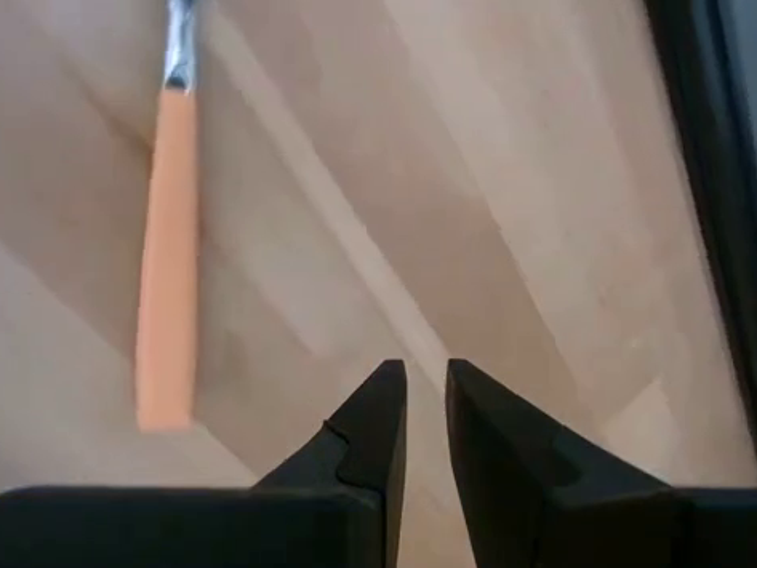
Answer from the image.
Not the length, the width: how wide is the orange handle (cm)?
1.7 cm

